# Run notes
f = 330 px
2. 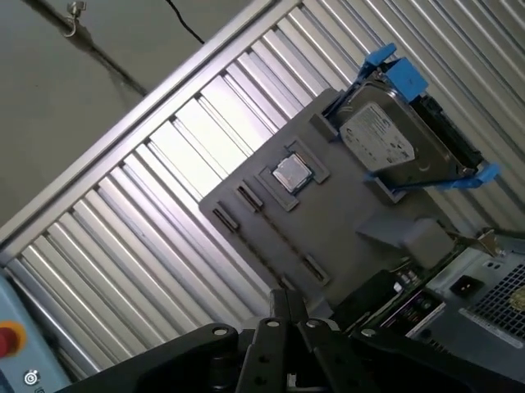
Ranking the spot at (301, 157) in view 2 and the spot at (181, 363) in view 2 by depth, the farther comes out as the spot at (301, 157) in view 2.
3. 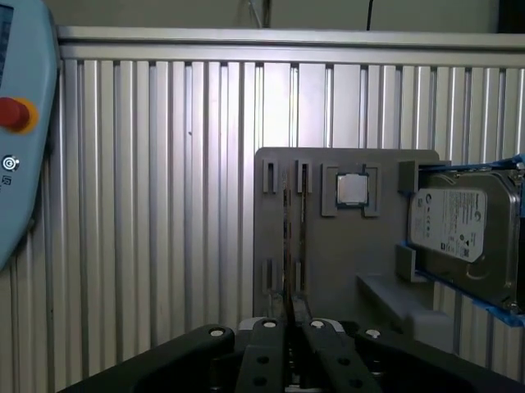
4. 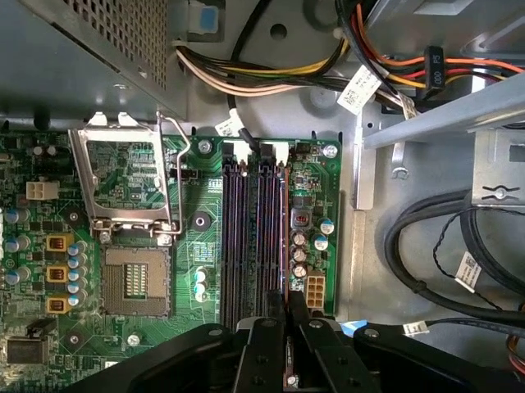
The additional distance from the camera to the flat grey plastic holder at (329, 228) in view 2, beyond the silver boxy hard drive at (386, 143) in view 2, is 8.8 cm.
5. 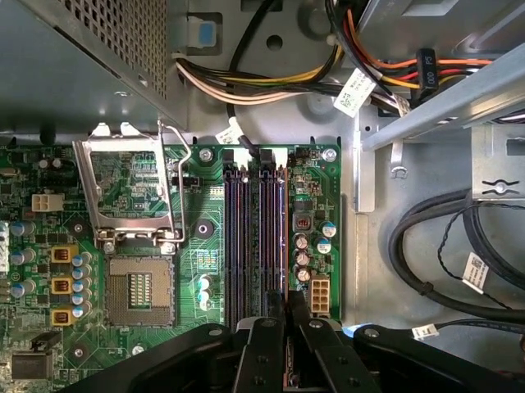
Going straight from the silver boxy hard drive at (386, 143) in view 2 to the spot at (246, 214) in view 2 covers 16.5 cm.
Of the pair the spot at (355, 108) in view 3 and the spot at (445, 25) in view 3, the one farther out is the spot at (445, 25) in view 3.
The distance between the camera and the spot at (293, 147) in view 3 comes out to 35.6 cm.
